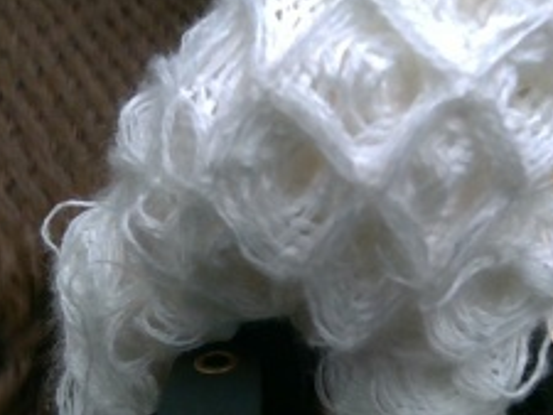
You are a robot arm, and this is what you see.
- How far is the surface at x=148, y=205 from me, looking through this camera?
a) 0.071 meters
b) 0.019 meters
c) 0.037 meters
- a) 0.071 meters
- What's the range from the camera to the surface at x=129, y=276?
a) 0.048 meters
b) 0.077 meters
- b) 0.077 meters
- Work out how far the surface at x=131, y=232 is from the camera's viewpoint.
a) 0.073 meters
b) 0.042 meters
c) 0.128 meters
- a) 0.073 meters
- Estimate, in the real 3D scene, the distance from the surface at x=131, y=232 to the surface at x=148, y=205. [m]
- 0.005 meters
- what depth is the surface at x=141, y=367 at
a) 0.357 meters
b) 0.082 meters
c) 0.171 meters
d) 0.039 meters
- b) 0.082 meters
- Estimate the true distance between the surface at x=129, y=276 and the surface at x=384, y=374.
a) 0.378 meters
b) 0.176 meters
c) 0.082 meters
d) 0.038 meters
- d) 0.038 meters
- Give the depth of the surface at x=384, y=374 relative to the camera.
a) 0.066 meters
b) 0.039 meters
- a) 0.066 meters
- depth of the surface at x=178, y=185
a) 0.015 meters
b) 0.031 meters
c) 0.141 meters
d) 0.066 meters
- d) 0.066 meters
